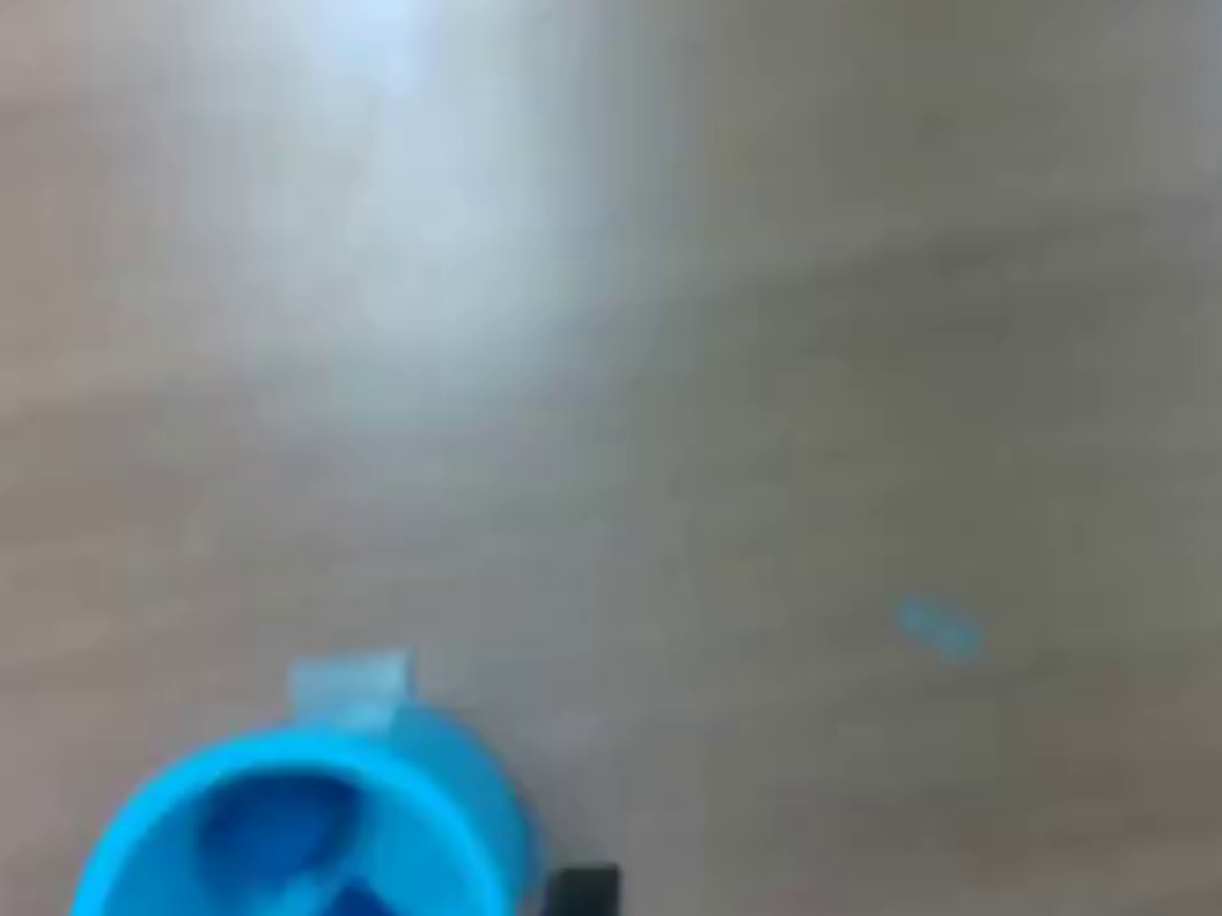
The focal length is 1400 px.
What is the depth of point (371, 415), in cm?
38.0
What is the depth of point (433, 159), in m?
0.38
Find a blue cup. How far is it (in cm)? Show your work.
Position in the image: (302, 868)
Endpoints: (123, 807), (525, 807)
Size in pixels = 525 - 123 = 402 px
Physical size ≈ 10.3 cm
Distance = focal length · physical size / size in pixels = 1400 · 10.3 / 402 = 35.9 cm
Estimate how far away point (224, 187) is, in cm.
37.7
